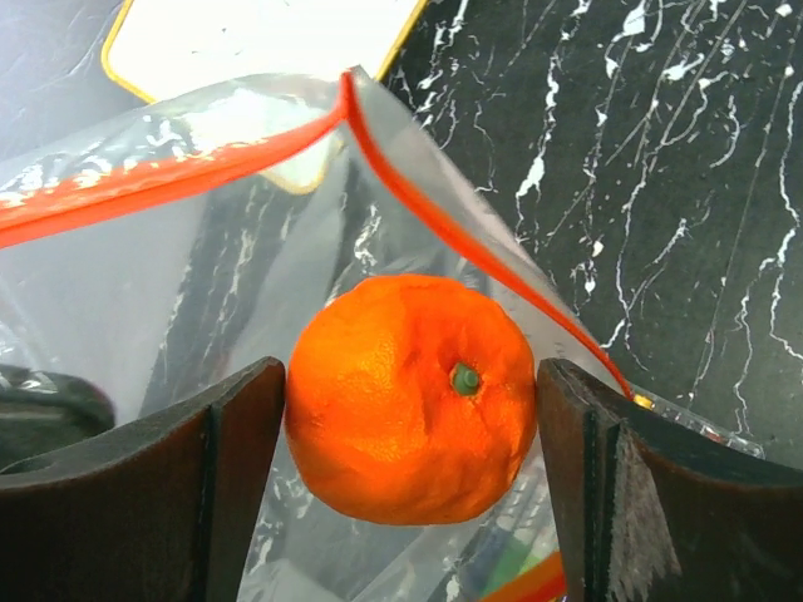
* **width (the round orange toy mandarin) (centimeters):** 6
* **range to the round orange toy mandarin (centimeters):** 12
